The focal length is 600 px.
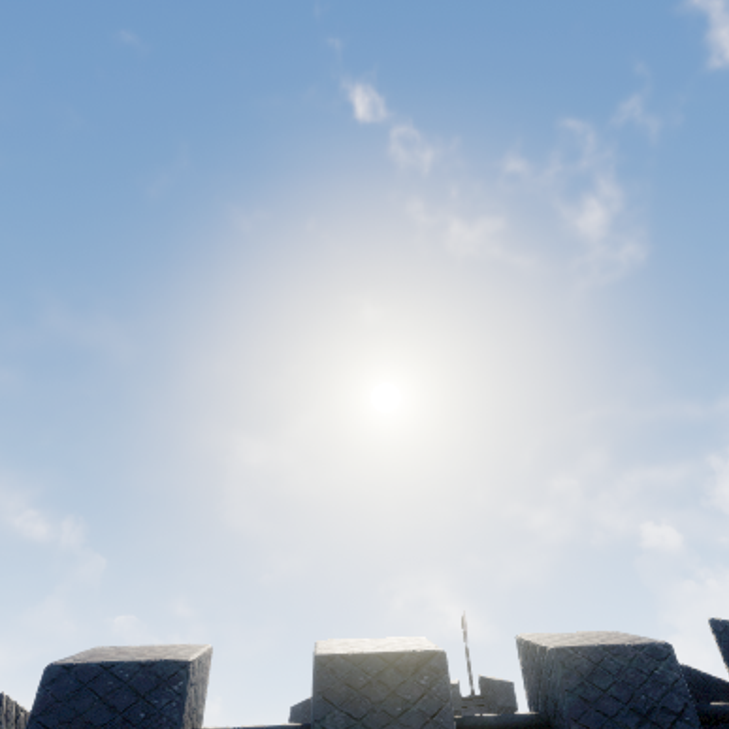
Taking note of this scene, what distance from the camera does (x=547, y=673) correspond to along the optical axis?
6445mm

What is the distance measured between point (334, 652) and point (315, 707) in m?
0.53

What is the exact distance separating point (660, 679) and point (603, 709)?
74 cm

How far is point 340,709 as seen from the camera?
230 inches

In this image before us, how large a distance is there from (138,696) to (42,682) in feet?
3.00

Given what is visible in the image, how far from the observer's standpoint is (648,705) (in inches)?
236

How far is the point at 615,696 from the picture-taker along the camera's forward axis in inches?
238

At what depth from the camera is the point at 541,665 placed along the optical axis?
261 inches

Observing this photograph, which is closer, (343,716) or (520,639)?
(343,716)

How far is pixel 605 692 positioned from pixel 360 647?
101 inches

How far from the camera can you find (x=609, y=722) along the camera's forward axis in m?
5.88

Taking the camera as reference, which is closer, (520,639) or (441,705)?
(441,705)

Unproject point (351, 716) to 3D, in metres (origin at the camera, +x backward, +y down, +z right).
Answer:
(-5.82, 3.42, -0.10)

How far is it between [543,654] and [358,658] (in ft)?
6.79

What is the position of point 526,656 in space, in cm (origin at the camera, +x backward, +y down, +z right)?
(-711, 354, 195)

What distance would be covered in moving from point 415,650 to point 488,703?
95.5 ft

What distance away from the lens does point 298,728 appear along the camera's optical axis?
6.21 metres

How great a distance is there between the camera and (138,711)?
5784 mm

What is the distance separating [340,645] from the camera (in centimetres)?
685

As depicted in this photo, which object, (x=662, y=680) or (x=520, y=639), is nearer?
(x=662, y=680)

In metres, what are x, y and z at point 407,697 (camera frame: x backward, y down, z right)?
(-5.94, 3.33, 0.45)
